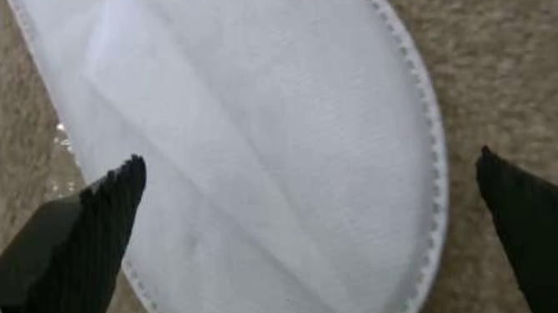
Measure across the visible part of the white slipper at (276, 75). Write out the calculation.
Real size ≈ 12.1 cm
Edges: (79, 163), (399, 21)
Size in the image = √((399 - 79)² + (163 - 21)²) = 350 px
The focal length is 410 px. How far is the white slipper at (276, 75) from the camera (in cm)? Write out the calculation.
Depth = focal length × real size / size in the image = 410 × 12.1 / 350 = 14.2 cm
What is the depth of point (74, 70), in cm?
15.8
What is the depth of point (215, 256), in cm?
13.6
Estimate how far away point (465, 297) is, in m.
0.118
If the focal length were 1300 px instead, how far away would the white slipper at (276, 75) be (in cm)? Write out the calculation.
Depth = focal length × real size / size in the image = 1300 × 12.1 / 350 = 44.9 cm
